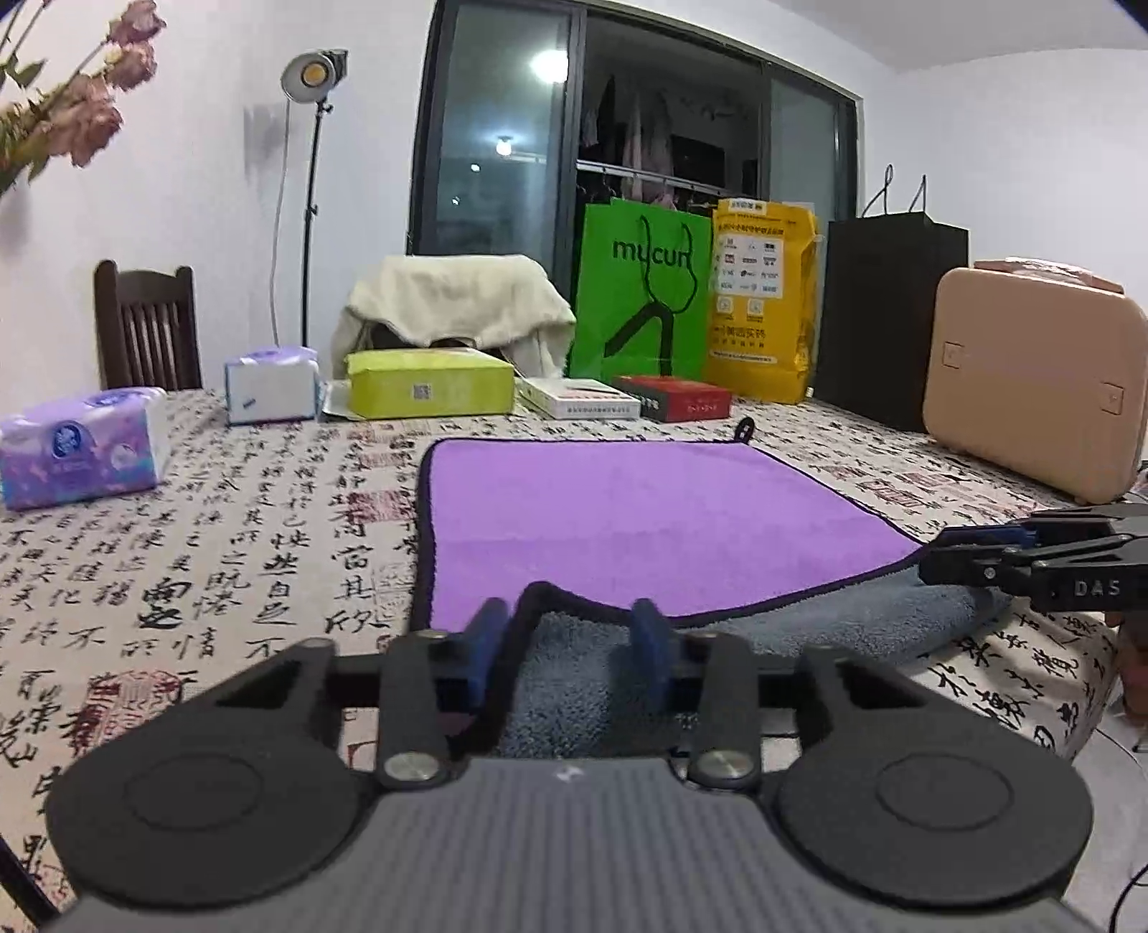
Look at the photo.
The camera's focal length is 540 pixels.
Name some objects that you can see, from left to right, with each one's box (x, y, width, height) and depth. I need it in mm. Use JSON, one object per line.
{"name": "brown wooden chair", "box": [94, 261, 108, 130], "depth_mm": 784}
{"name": "white box", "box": [225, 347, 96, 78], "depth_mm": 472}
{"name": "black studio light", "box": [281, 50, 67, 296], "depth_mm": 1215}
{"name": "yellow-green box", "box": [347, 348, 167, 71], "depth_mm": 515}
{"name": "white box", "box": [517, 378, 124, 42], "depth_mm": 552}
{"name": "green paper bag", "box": [570, 200, 142, 181], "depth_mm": 705}
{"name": "red box", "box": [611, 375, 121, 48], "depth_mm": 575}
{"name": "yellow plastic package", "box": [704, 199, 113, 204], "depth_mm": 750}
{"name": "black paper bag", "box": [813, 211, 156, 221], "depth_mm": 682}

